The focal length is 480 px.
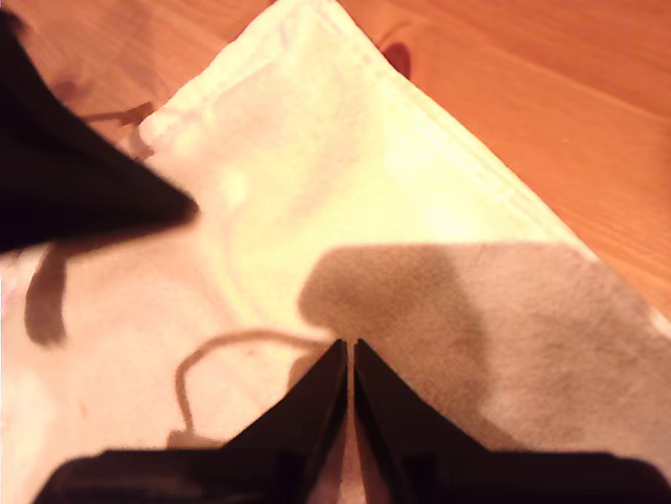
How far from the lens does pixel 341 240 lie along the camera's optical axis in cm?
17.0

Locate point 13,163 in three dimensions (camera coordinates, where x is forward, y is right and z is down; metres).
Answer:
(0.147, -0.101, -0.027)

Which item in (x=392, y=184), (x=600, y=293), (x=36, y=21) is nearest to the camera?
(x=600, y=293)

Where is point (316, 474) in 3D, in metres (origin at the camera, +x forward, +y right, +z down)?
(0.080, -0.004, 0.037)

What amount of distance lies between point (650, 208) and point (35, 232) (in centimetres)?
20.1

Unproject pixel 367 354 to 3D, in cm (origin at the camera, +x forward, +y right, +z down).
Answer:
(11.9, 0.6, 2.6)

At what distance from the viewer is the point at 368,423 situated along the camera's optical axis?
0.324 feet

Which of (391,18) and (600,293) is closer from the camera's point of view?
(600,293)

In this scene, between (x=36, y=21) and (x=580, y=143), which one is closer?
(x=580, y=143)

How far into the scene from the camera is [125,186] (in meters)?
0.172

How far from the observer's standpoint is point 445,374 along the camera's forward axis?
5.87 inches

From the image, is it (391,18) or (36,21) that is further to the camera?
(36,21)

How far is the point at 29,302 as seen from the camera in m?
0.217

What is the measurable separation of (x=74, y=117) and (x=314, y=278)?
10.5cm

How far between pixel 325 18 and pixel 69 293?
162 millimetres

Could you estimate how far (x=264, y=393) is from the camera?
168 millimetres

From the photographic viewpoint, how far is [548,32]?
0.165 m

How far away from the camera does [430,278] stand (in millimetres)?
157

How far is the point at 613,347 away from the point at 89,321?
19.5cm

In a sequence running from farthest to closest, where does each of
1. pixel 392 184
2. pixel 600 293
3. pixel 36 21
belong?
pixel 36 21, pixel 392 184, pixel 600 293

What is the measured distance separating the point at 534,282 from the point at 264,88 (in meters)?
0.133

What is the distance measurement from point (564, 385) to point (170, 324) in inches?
5.55

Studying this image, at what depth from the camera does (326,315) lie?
16.7 centimetres
